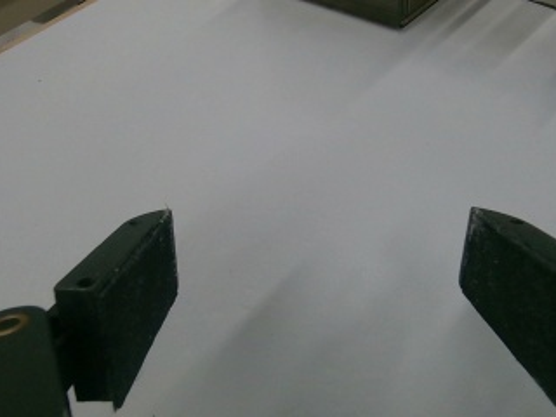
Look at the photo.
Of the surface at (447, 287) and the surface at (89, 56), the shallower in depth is the surface at (447, 287).
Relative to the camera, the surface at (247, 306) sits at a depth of 5.4 inches.
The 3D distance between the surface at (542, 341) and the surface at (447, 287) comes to 2.2 inches.
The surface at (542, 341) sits 2.8 inches from the camera.
